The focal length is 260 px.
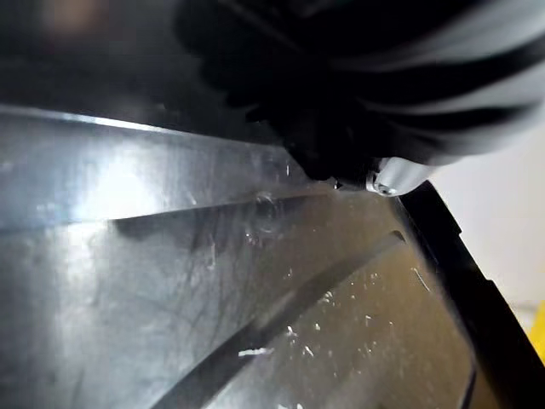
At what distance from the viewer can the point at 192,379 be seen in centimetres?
7.4

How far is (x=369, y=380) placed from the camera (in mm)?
110

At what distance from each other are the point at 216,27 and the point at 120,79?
3.7cm

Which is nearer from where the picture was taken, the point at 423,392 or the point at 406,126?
the point at 406,126

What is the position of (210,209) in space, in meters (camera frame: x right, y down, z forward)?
(-0.025, -0.001, 0.094)

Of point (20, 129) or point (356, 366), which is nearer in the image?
point (20, 129)

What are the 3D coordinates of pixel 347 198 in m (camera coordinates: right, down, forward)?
(0.038, -0.007, 0.144)

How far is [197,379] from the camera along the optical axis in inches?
2.93

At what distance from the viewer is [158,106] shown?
88 mm

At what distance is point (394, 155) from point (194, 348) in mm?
99

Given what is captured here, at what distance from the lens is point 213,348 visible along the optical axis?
79mm

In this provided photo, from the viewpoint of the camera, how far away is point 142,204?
80 millimetres

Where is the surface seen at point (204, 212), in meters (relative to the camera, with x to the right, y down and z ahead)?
(-0.027, 0.000, 0.092)

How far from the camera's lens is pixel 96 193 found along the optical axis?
0.241ft

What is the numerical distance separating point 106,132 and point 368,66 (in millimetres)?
82

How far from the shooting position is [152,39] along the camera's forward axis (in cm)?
7.1

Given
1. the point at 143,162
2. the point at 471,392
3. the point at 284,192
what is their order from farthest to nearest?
1. the point at 471,392
2. the point at 284,192
3. the point at 143,162

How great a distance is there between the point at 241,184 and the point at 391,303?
10.0 cm

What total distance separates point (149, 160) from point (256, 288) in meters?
0.058

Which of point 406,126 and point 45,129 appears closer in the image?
point 45,129

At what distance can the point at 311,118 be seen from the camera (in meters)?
0.112

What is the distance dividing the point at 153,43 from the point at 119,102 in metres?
0.021

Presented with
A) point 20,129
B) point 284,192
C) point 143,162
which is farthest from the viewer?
point 284,192
